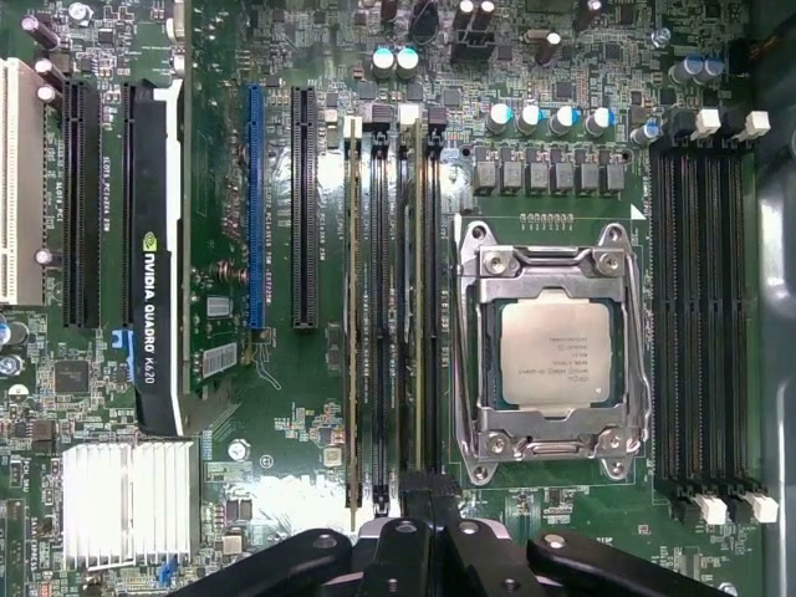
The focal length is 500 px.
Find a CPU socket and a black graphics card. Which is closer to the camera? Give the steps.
CPU socket: pixel (556, 352), depth ~ 18.8 cm
Black graphics card: pixel (154, 286), depth ~ 11.8 cm
Compare the depths: 11.8 < 18.8
Closer: black graphics card
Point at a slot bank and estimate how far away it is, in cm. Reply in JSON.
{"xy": [703, 311], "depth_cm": 20.0}
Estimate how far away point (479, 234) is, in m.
0.20
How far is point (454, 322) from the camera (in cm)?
19.1
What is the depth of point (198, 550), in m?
0.18
